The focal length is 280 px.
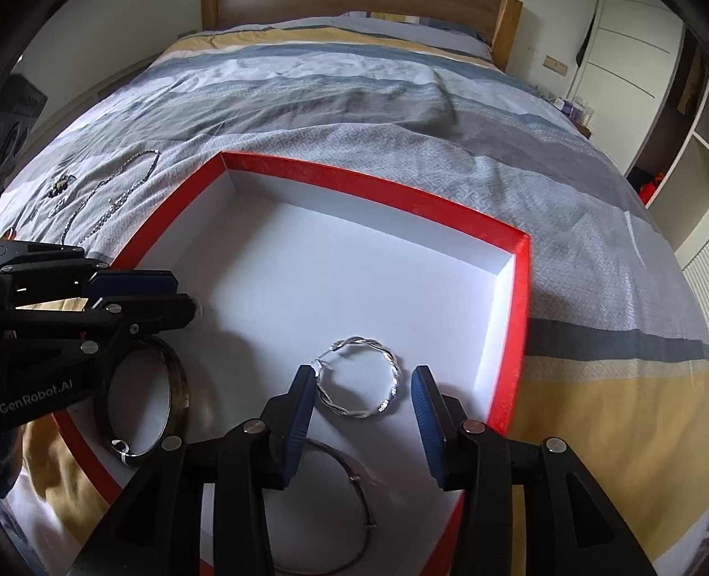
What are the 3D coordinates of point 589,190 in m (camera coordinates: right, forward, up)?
(0.280, 0.237, 0.122)

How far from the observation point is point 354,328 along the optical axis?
14.0cm

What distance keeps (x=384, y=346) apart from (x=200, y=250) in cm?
12.9

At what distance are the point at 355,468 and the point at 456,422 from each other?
0.055m

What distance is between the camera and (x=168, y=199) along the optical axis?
14.3cm

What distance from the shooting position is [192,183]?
0.155 meters

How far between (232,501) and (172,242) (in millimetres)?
162

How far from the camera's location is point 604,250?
0.583ft

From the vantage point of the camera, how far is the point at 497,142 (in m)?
0.269

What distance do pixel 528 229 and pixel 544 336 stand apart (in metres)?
0.088

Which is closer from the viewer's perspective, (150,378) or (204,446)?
(204,446)

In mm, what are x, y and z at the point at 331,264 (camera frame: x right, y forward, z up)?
(-13, 159, 13)

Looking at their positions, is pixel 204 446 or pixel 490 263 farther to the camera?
pixel 490 263

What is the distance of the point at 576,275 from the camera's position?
15.9 cm

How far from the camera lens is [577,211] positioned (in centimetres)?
20.6

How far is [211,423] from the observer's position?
0.112 metres

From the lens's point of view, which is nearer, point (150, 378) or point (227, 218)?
point (150, 378)

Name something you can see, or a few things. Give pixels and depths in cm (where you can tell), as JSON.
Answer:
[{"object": "dark bangle", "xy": [178, 386]}, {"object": "wooden headboard", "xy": [357, 2]}, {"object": "twisted silver hoop", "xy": [389, 368]}, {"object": "red box", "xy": [370, 180], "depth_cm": 14.7}, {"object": "silver chain necklace", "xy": [113, 204]}, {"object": "thin silver bangle", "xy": [357, 482]}]
